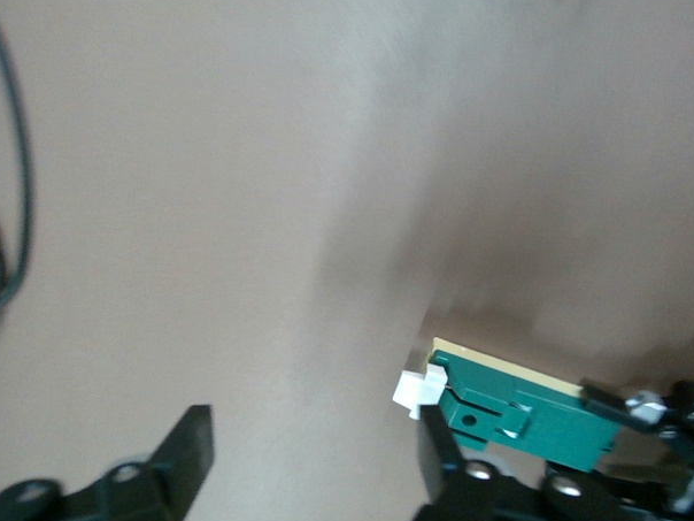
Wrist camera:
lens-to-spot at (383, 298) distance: 29.8 centimetres
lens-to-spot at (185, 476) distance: 13.3 centimetres
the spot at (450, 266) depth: 28.3 centimetres
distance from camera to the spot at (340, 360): 32.0 centimetres
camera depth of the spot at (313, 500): 37.1 centimetres
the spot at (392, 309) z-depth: 30.0 centimetres
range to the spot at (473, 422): 26.5 centimetres
